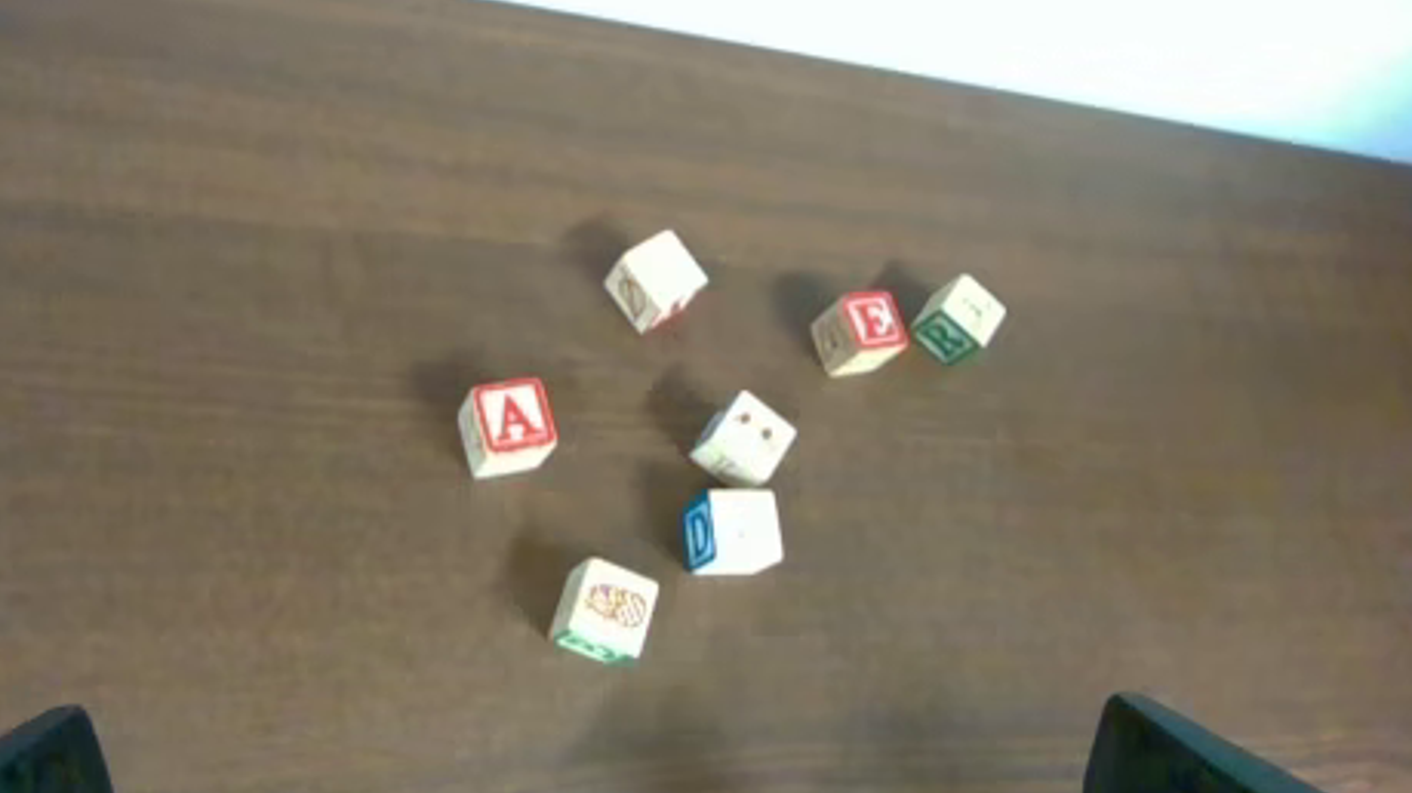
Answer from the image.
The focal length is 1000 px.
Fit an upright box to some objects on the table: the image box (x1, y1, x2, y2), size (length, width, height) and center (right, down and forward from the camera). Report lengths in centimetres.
white letter block: [551, 559, 658, 664], [3.4, 3.4, 3.1], [-4.3, 8.8, 39.9] cm
white letter block: [458, 378, 557, 479], [3.3, 3.2, 3.2], [-8.4, 1.5, 41.3] cm
white letter block: [683, 489, 784, 575], [3.4, 3.3, 3.2], [0.9, 6.2, 43.6] cm
white letter block: [689, 390, 797, 486], [3.4, 3.3, 3.2], [1.3, 2.4, 45.6] cm
white letter block: [606, 231, 708, 335], [3.6, 3.3, 3.2], [-2.5, -5.0, 47.2] cm
white letter block: [812, 292, 907, 378], [3.2, 3.1, 3.2], [7.4, -2.8, 50.9] cm
white letter block: [911, 274, 1006, 366], [3.3, 3.2, 3.2], [12.8, -3.7, 54.1] cm

